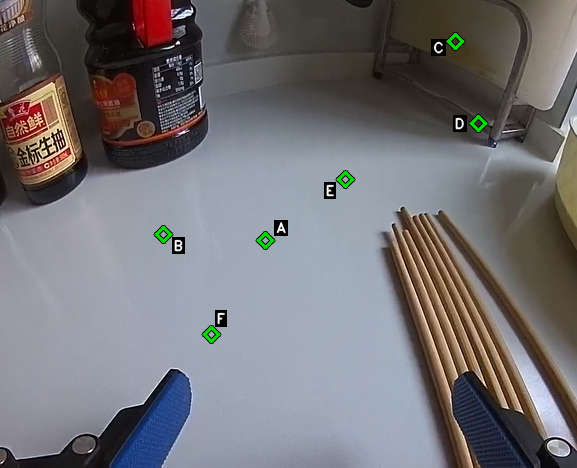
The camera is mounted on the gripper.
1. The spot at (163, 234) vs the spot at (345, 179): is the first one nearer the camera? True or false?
True.
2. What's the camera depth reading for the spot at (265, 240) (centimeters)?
Roughly 21.8cm.
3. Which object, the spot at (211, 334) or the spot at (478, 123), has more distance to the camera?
The spot at (478, 123).
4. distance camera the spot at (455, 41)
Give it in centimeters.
Roughly 33.5cm.
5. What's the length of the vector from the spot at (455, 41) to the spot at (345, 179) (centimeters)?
Roughly 25.2cm.
